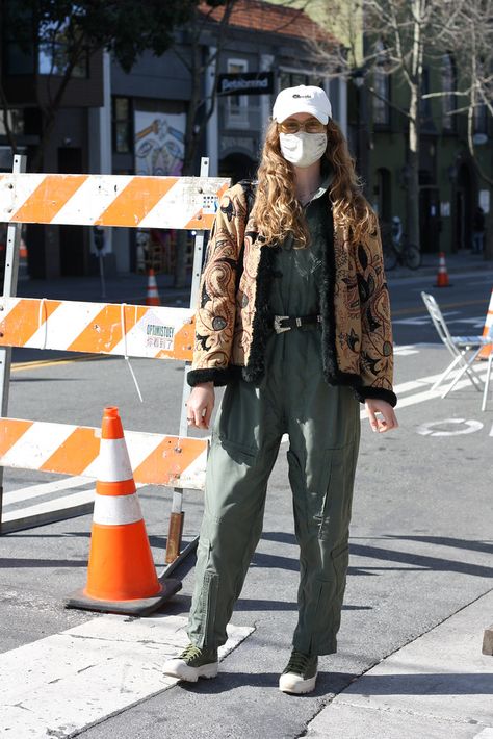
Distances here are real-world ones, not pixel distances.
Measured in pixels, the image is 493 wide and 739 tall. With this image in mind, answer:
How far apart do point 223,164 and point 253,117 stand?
1.77 m

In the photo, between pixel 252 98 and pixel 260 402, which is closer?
pixel 260 402

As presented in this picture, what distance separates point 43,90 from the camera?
28.7 meters

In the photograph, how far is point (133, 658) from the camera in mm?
4664

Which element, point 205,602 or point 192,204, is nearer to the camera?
point 205,602

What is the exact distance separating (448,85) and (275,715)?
152 feet

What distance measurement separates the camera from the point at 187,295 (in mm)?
25969

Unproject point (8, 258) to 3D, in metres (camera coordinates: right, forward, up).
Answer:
(-1.20, 6.29, 0.56)

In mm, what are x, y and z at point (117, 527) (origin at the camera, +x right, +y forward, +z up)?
(-548, 5258, -667)

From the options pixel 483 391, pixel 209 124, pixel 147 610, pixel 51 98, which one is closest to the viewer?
pixel 147 610

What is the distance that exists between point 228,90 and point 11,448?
981 inches

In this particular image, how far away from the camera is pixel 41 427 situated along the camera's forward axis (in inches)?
238

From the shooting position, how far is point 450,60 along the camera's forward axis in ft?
154

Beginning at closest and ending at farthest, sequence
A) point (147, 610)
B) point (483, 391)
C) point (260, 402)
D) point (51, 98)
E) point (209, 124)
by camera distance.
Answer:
point (260, 402)
point (147, 610)
point (483, 391)
point (51, 98)
point (209, 124)

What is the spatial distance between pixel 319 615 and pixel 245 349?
99cm

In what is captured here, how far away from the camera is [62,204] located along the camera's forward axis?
19.9 feet

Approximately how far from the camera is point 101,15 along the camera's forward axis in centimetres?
2400

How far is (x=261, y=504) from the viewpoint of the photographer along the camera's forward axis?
443 cm

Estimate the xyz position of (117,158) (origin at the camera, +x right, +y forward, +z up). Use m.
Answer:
(-3.54, 34.00, 5.77)

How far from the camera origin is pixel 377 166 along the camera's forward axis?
44.7 m

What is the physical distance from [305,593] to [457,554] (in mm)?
2103

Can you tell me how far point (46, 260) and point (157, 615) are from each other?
87.7ft

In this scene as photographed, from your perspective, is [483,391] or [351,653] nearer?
[351,653]
